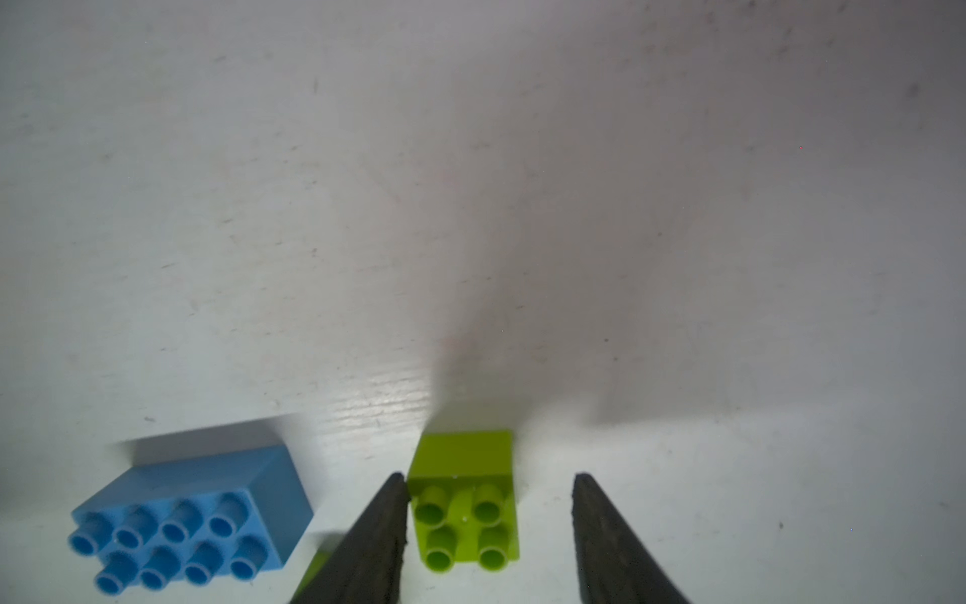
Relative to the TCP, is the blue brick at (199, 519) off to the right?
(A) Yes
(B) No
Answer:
B
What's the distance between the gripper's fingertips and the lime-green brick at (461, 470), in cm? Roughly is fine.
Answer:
1 centimeter
